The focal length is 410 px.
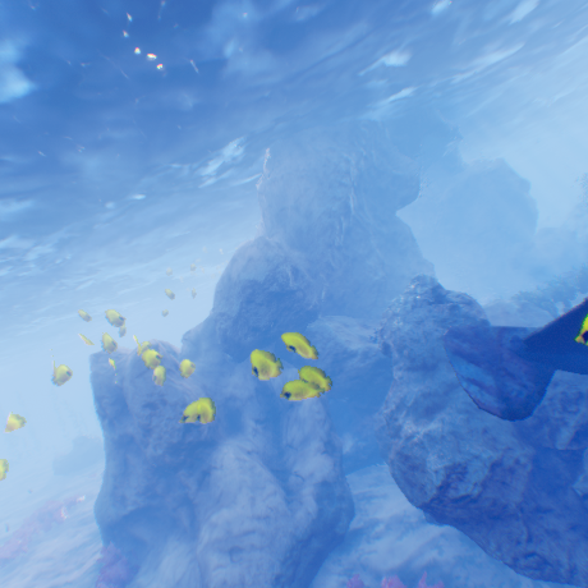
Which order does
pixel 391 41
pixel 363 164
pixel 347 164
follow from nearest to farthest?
pixel 391 41 < pixel 347 164 < pixel 363 164

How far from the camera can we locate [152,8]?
8626 millimetres

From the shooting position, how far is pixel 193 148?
15721mm

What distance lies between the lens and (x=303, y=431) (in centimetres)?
1295

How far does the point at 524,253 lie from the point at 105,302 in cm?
3709

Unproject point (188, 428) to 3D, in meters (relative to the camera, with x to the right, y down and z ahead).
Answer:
(-3.09, 3.93, 11.58)

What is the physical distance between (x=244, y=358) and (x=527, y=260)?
24.8m

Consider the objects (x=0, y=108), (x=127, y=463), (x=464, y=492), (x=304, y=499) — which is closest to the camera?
(x=464, y=492)

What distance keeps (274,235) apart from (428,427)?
34.2 feet

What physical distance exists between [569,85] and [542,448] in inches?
1296

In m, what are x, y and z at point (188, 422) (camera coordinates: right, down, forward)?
(-3.10, 3.76, 11.63)

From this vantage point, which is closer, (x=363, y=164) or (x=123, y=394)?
(x=123, y=394)

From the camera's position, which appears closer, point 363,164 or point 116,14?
point 116,14

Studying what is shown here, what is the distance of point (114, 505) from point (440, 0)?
1891cm

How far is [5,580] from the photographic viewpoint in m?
15.0

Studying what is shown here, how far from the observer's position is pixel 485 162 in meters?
32.7

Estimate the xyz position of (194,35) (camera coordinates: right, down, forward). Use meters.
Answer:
(-2.41, -6.21, 9.92)

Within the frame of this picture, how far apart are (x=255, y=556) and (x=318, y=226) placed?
1176cm

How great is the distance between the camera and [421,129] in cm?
2373

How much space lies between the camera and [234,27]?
1028 cm

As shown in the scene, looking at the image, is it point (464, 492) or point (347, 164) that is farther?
point (347, 164)

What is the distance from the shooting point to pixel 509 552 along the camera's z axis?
27.3 feet

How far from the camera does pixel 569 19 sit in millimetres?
19459
